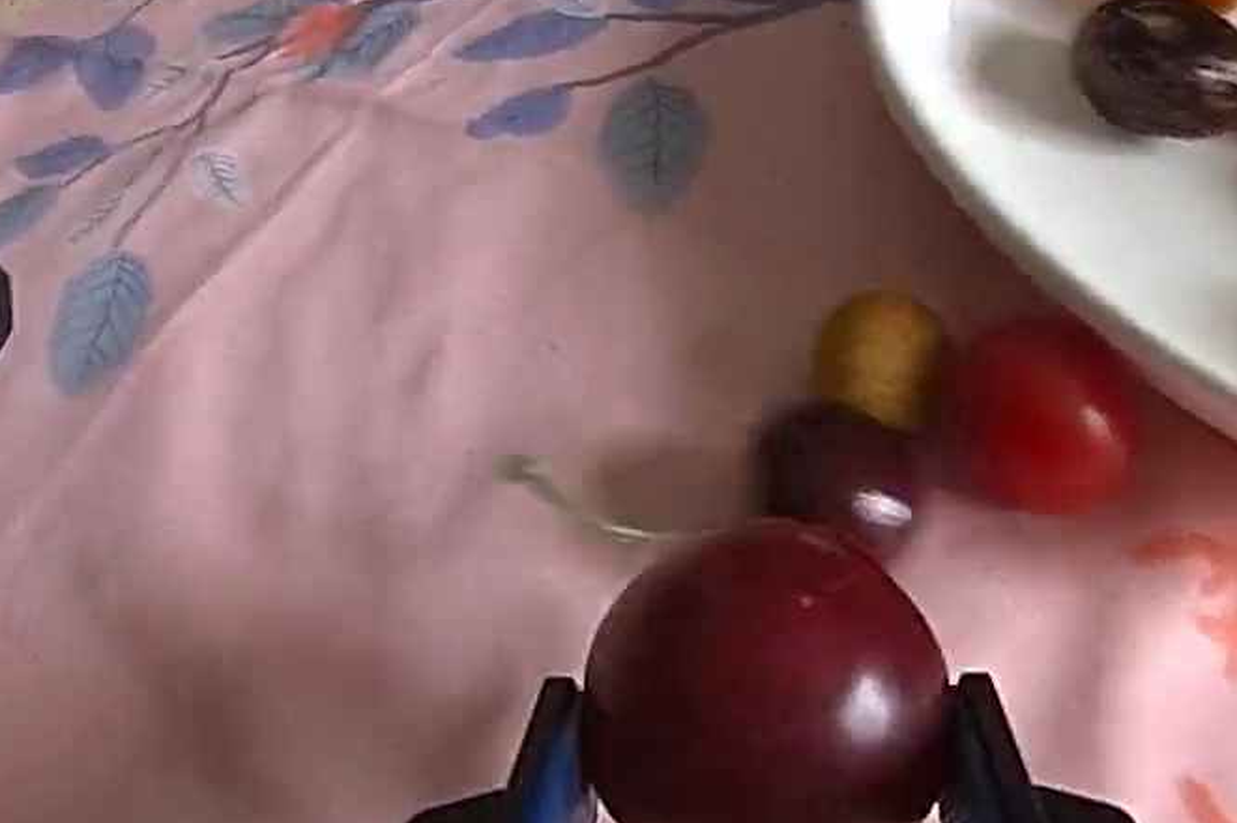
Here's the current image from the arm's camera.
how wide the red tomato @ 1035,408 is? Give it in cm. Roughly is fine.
About 3 centimeters, judging by the image.
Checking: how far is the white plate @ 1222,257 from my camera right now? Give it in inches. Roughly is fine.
8 inches from the camera.
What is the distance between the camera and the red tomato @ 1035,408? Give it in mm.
It's 172 millimeters away.
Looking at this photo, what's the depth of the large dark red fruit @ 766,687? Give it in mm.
Maybe 105 millimeters.
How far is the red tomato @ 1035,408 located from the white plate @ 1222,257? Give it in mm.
Approximately 71 millimeters.
